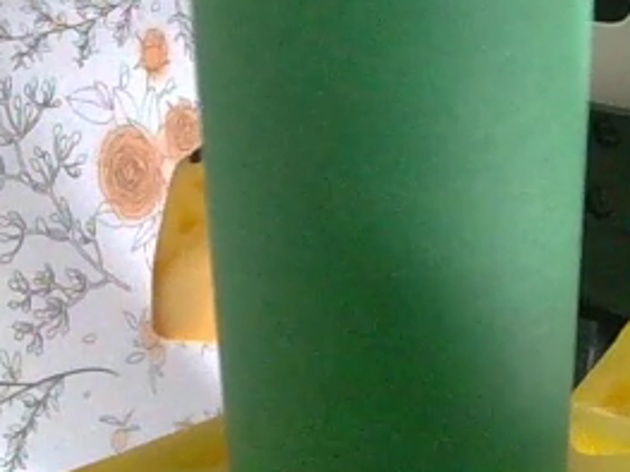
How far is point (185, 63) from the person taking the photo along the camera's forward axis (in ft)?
1.385

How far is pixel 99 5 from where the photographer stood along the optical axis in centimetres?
37.3

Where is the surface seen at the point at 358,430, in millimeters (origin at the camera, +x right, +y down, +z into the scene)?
(2, 10, 51)

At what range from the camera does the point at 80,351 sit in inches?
14.06

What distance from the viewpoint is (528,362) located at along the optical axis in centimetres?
5.3

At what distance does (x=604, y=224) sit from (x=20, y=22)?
0.233 meters

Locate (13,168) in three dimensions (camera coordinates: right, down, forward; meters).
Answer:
(-0.104, -0.024, 0.332)

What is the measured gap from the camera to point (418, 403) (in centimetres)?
5.1

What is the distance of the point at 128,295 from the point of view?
38.3 cm

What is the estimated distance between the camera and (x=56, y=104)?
0.351 metres

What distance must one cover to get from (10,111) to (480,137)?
31.0 cm

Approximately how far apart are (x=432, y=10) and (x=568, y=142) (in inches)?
0.47

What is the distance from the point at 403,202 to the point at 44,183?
316 mm

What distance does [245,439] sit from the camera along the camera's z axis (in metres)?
0.056

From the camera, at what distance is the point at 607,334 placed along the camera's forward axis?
199 millimetres

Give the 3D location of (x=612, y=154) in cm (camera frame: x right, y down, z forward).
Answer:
(6.1, -1.7, 18.8)
